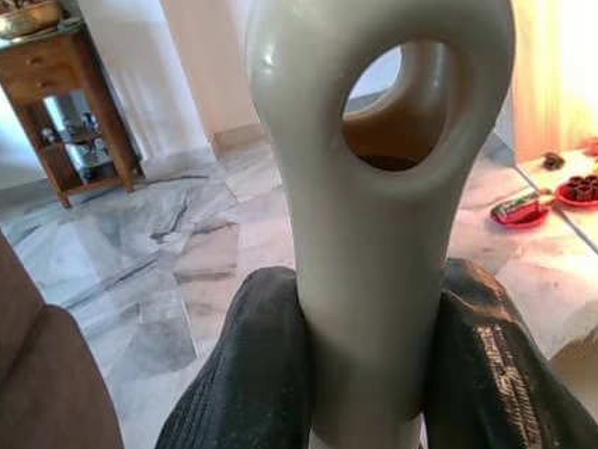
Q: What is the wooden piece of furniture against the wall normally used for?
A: Storing and displaying household items
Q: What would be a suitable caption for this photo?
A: A gripper with dark fingers holds a cream handle with a hole in its end above a marble-like floor.
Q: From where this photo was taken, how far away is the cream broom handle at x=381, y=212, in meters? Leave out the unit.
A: 0.066
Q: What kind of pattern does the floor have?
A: The floor has a pale marble-like pattern with grey and brownish veins and patches.
